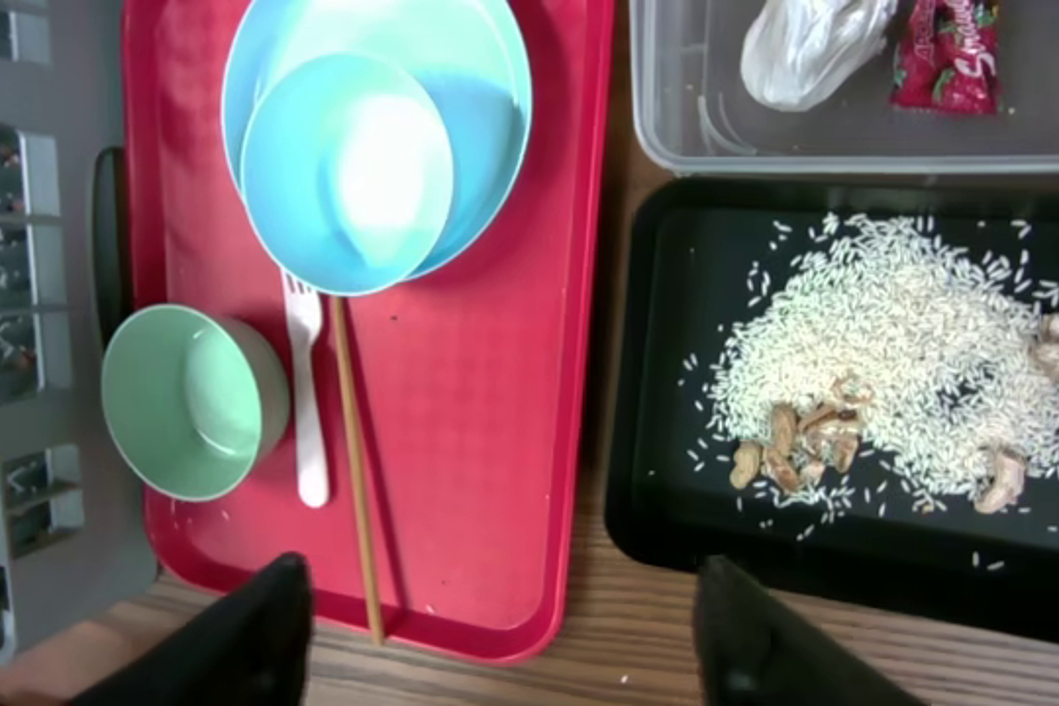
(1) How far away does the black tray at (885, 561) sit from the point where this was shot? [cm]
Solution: Around 31.5 centimeters.
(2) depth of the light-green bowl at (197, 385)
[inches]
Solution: Around 16.6 inches.
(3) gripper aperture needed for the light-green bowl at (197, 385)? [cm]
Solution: Around 11.6 centimeters.
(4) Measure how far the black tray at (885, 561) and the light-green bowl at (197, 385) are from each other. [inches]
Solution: Around 16.4 inches.
